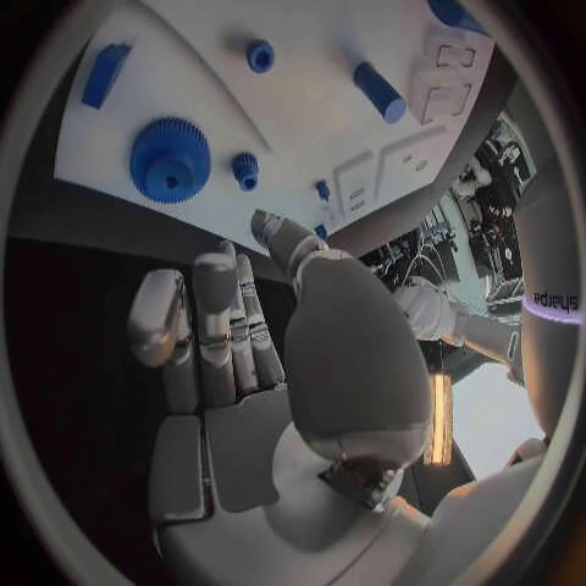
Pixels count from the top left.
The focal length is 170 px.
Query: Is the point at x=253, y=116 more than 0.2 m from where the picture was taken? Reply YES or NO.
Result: NO
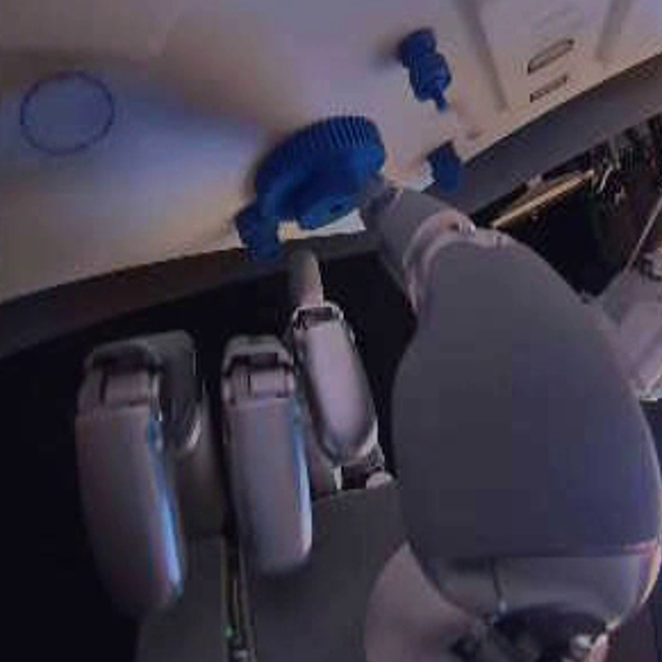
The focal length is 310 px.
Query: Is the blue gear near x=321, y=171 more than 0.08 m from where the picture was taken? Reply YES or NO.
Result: YES
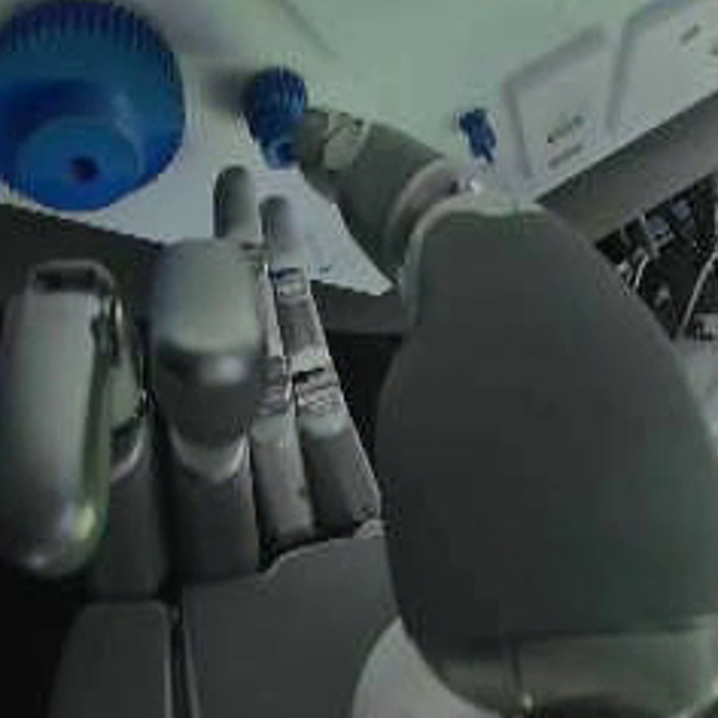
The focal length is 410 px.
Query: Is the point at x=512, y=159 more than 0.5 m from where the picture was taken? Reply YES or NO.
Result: NO
